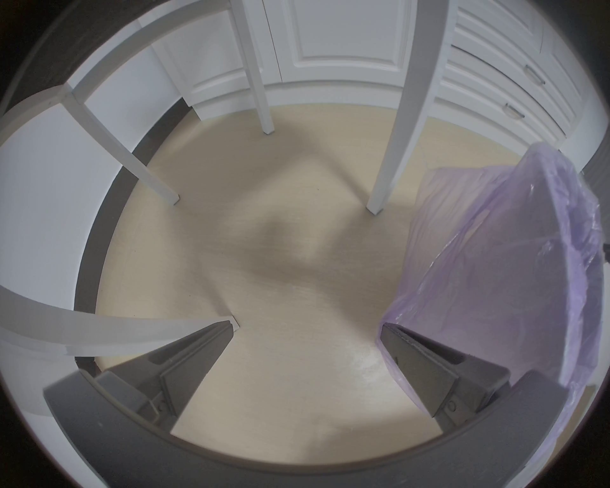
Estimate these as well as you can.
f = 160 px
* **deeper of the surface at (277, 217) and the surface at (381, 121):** surface at (381, 121)
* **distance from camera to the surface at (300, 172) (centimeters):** 34.6
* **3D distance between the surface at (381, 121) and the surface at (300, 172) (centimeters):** 31.6
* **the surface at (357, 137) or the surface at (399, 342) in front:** surface at (399, 342)
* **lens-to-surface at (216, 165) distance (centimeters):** 39.6
